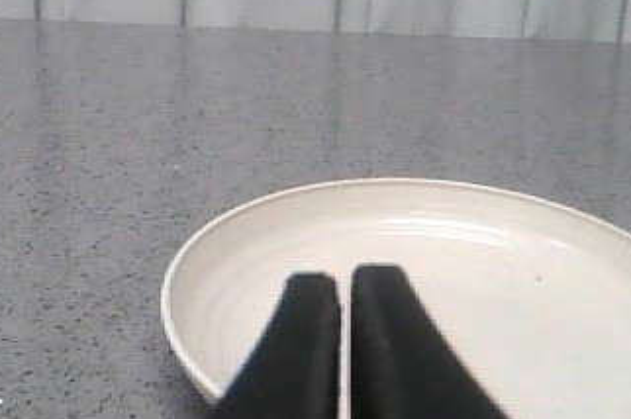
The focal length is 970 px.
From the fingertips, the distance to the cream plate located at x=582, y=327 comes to 26.4 cm.
